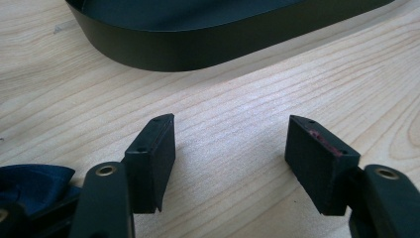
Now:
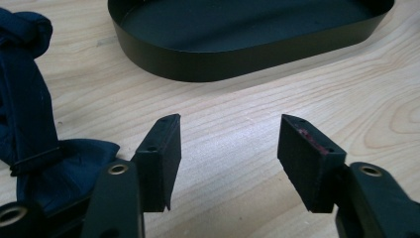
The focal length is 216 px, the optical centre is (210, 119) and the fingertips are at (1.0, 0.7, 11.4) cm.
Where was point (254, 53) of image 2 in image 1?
[252, 26]
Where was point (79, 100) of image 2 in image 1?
[28, 107]
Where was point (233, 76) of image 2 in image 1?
[227, 60]
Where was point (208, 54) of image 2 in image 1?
[193, 31]
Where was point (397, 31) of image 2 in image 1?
out of view
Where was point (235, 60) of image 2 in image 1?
[227, 39]
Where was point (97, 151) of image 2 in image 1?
[41, 181]
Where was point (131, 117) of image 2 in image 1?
[94, 125]
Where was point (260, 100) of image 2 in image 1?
[263, 90]
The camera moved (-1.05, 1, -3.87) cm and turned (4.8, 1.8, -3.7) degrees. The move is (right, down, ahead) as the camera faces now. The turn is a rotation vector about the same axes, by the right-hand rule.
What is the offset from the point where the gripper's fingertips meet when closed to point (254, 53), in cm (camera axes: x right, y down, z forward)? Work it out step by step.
Match in image 1: (252, 26)
Lens distortion: small
Corrected for the turn = (252, 26) rotated by (-4.8, -1.8, 3.7) degrees = (249, 50)
Disparity in x = 249 - 254 = -5 px, too small to triangulate
Estimated depth ≈ 16.6 cm
Right of the camera = (x - centre x) · depth / focal length = (254 - 210) · 16.6 / 216 = 3.4 cm
Down from the camera = (y - centre y) · depth / focal length = (53 - 119) · 16.6 / 216 = -5.1 cm
From the fingertips = (right, down, depth) - fingertips = (3.4, -5.1, 16.6) - (1.0, 0.7, 11.4) = (2.4, -5.8, 5.2) cm
Is that point where the fingertips would close? no
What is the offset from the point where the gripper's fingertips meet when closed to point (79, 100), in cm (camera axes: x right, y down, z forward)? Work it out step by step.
Match in image 1: (28, 107)
Lens distortion: small
Corrected for the turn = (28, 107) rotated by (-4.8, -1.8, 3.7) degrees = (17, 113)
Disparity in x = 17 - 79 = -62 px
Pixels from centre = 17 - 210 = -193 px
Depth = (focal length · move right - pixels from centre · move ahead) / disparity = (216 · (-1.05) - (-193) · (-3.87)) / (-62) = (-226.8 - 746.91) / (-62) = -973.71 / (-62) = 15.7 cm
Right of the camera = (x - centre x) · depth / focal length = (79 - 210) · 15.7 / 216 = -9.5 cm
Down from the camera = (y - centre y) · depth / focal length = (100 - 119) · 15.7 / 216 = -1.4 cm
From the fingertips = (right, down, depth) - fingertips = (-9.5, -1.4, 15.7) - (1.0, 0.7, 11.4) = (-10.5, -2.1, 4.3) cm
Is that point where the fingertips would close? no
